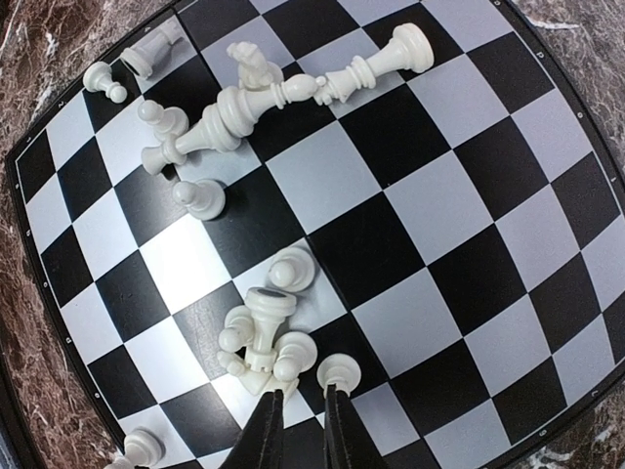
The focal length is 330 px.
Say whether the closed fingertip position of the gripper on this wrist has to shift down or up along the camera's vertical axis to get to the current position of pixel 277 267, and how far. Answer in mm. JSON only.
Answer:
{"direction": "up", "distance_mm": 41}

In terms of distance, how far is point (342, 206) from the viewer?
119 millimetres

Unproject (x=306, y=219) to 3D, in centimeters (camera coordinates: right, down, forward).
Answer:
(0.1, -0.6, 12.1)

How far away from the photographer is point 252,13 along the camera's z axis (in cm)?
12.6

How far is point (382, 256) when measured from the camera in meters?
0.117

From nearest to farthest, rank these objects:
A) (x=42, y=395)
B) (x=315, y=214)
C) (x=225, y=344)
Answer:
1. (x=225, y=344)
2. (x=315, y=214)
3. (x=42, y=395)

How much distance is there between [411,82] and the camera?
116 millimetres

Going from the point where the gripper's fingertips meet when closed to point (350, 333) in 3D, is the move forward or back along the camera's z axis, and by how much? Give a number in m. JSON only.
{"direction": "forward", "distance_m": 0.024}

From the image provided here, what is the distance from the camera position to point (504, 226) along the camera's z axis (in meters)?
0.111

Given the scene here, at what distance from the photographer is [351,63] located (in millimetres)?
110

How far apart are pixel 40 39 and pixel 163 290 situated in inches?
8.86

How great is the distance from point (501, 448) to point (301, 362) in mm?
101

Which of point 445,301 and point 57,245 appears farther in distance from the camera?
point 57,245

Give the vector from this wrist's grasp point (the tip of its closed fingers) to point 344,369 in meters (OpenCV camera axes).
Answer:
(0.014, -0.003, 0.020)

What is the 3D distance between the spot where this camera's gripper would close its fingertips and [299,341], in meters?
0.025

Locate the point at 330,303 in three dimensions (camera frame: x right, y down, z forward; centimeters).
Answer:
(1.0, 2.5, 11.9)

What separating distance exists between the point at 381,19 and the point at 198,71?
81 millimetres

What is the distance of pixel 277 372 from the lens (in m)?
0.099

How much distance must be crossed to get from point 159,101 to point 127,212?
0.051 m

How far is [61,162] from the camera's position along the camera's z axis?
5.46 inches

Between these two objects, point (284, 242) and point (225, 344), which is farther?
point (284, 242)

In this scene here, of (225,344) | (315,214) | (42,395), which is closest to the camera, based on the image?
(225,344)

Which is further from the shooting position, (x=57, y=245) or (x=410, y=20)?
(x=57, y=245)

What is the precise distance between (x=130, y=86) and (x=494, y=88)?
16.1 centimetres

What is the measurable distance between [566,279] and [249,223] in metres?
0.130

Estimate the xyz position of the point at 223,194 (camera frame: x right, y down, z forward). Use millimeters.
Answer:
(-30, -15, 122)

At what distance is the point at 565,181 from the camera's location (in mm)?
107
